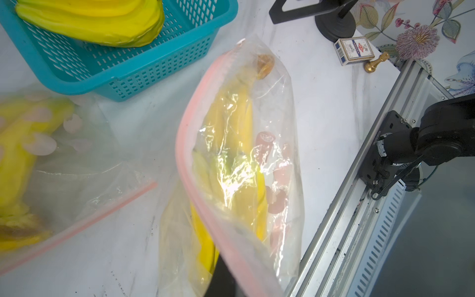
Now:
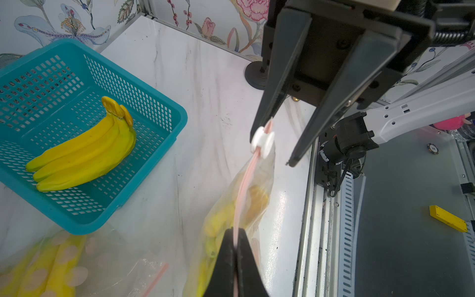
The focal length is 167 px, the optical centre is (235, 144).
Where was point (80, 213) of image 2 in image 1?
[65, 72]
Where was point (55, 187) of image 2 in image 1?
[40, 22]
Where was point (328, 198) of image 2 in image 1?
[367, 199]
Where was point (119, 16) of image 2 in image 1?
out of view
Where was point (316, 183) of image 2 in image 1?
[359, 177]
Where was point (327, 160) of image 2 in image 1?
[384, 154]
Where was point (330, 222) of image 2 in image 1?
[360, 226]
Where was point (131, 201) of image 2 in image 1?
[136, 100]
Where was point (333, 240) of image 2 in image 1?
[357, 248]
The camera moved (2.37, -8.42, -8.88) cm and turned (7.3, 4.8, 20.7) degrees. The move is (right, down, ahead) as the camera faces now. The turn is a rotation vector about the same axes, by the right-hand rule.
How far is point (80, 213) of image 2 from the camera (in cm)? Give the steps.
Match in image 1: (65, 72)
Lens distortion: small
With the camera's turn undone = (65, 72) rotated by (-7.3, -4.8, -20.7) degrees = (26, 161)
Shift in x = 26 - 80 = -54 px
Pixels from centre = 26 - 235 = -209 px
Depth = (focal length × move right - pixels from centre × move ahead) / shift = (167 × 2.37 - (-209) × (-8.88)) / (-54) = (395.79 - 1855.92) / (-54) = -1460.13 / (-54) = 27.0 cm
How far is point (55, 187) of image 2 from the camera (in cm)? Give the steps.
Match in image 1: (40, 22)
Lens distortion: small, but non-square pixels can throw off triangulation
Depth ≈ 26.9 cm
